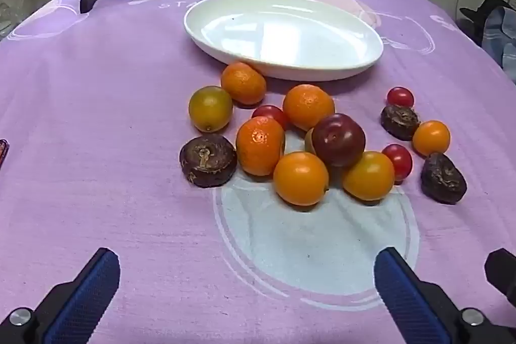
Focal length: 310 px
Prompt: Tell me which of the wrinkled dark brown fruit seen at column 206, row 157 and the white plate sits nearer to the lens.
Response: wrinkled dark brown fruit

Prompt: Teleop here, how wide is the wrinkled dark brown fruit seen at column 206, row 157 so I can set the jaws in centimetres? Roughly is fine. Number only.
Response: 4

